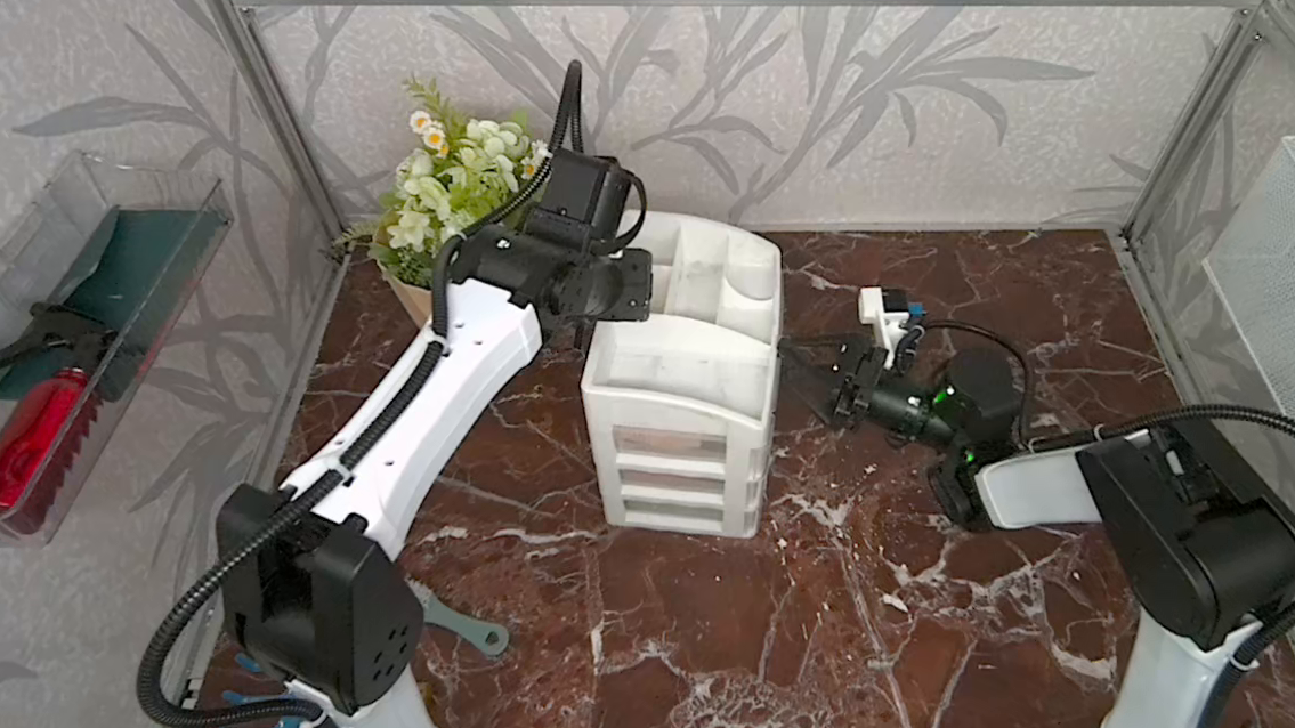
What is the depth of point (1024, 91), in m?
1.104
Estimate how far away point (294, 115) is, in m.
1.093
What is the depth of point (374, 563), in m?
0.440
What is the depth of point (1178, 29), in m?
1.032
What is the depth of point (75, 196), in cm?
77.3
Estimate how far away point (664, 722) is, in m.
0.811
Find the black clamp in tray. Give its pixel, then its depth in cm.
(85, 338), 66.6 cm
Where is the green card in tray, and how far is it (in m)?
(140, 261), 0.777 m
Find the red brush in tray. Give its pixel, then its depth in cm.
(21, 479), 56.6 cm
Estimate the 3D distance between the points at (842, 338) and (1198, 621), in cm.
37.4
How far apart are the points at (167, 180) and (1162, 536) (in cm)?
96.2
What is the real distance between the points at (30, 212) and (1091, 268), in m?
1.222
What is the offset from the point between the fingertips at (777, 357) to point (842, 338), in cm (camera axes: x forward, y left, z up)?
-5.8, -5.7, 2.2
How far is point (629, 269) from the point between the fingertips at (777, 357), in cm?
19.9
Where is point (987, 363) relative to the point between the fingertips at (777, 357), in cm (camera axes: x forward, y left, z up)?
-10.7, -17.8, 0.2
